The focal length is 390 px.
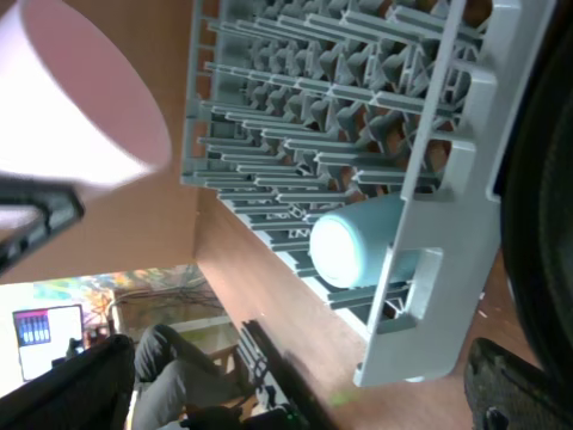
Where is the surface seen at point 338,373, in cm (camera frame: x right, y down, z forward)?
(6.2, 18.9, 46.0)

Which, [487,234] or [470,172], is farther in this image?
[487,234]

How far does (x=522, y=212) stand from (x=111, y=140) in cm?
24.6

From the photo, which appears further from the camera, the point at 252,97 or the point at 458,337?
the point at 252,97

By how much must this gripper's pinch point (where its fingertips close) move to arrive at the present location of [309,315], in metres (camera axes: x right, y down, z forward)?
(0.029, 0.099, 0.417)

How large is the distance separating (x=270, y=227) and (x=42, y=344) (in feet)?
7.868

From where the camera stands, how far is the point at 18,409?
6.1cm

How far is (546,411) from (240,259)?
0.653m

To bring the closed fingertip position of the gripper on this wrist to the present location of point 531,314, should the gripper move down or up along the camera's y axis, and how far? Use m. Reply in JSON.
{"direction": "down", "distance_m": 0.030}

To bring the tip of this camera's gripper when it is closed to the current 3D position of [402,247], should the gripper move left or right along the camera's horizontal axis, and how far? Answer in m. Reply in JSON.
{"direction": "right", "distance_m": 0.069}

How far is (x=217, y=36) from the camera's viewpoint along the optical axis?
590mm

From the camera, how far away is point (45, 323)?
2245mm

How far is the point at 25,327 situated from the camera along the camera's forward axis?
2.204 metres

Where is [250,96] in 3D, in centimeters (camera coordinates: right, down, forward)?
(-5.6, -18.5, 60.6)

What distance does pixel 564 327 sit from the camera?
0.783 feet

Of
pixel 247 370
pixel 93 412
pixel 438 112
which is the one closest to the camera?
pixel 93 412

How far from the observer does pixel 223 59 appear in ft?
1.960

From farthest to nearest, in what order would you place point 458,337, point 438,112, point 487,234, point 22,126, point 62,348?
1. point 62,348
2. point 458,337
3. point 487,234
4. point 438,112
5. point 22,126

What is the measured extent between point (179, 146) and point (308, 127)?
1.461 ft

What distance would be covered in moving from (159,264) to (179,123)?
33.5 centimetres

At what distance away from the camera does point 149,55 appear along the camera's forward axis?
0.753 meters

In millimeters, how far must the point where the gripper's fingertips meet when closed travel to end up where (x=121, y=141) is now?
107

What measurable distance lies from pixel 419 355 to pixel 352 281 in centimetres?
8.2

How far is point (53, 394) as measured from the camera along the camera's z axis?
0.066m

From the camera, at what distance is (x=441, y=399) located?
1.085ft

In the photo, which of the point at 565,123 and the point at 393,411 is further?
the point at 393,411

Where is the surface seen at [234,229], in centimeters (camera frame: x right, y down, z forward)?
(-9.6, 2.8, 72.3)
